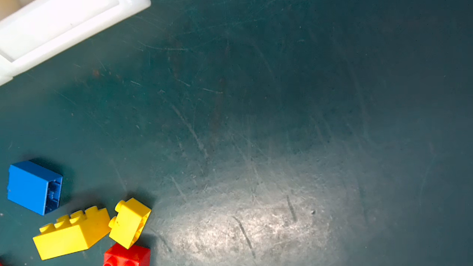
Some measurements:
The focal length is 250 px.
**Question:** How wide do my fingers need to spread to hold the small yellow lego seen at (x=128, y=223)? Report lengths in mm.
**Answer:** 24

